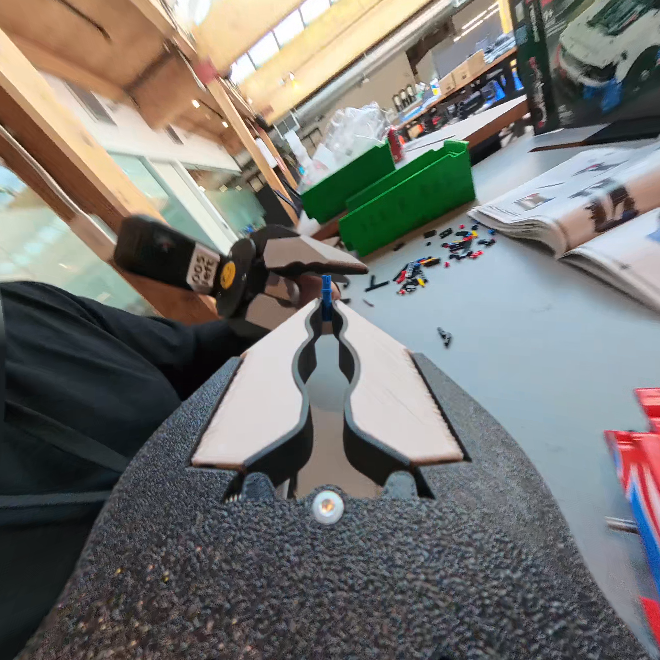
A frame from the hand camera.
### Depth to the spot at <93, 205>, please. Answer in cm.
Depth: 79.7 centimeters.

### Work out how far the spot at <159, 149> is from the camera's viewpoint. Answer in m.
That's 4.325 meters.

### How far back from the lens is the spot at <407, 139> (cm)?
About 441.2 centimeters from the camera.

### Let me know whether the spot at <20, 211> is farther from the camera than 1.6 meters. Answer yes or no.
Yes.

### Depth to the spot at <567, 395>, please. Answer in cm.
The depth is 19.2 centimeters.

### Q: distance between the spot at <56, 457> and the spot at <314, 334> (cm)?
Somewhere around 25.8 centimeters.

